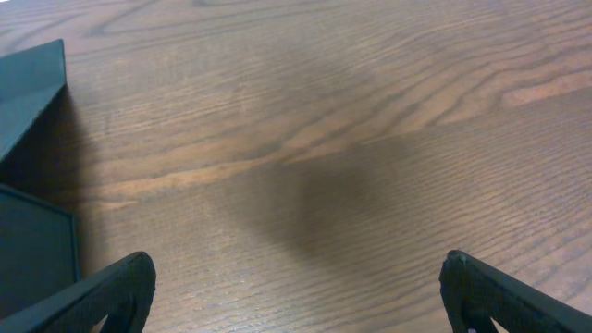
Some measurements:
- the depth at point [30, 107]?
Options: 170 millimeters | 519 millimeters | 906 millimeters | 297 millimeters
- 297 millimeters
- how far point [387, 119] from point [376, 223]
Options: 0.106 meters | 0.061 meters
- 0.106 meters
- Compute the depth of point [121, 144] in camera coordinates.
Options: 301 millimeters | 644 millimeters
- 301 millimeters
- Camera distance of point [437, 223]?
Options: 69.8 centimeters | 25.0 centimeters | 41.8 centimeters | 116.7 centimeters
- 25.0 centimeters
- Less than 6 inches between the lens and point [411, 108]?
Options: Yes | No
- No
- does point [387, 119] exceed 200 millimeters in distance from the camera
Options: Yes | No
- Yes
